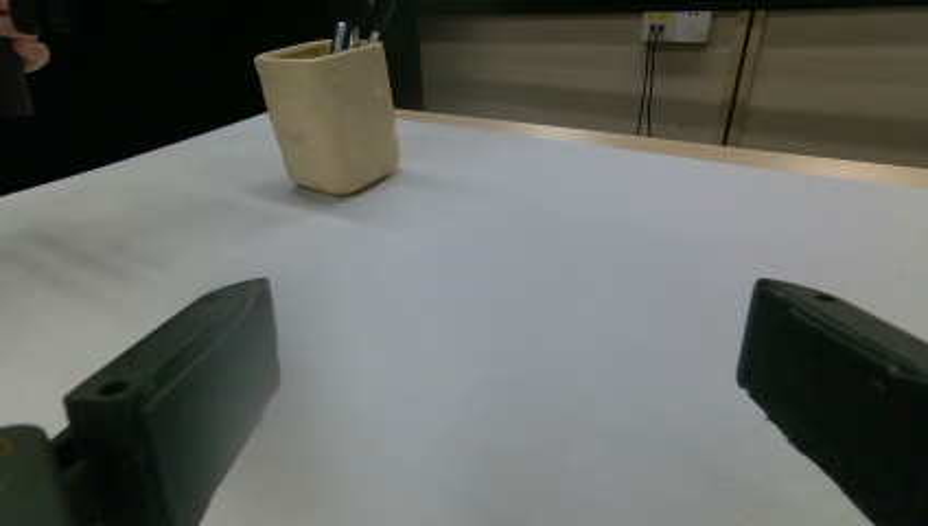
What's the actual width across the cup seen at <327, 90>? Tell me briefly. Just about 0.096 metres.
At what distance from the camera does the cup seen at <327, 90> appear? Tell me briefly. Estimated at 0.347 metres.
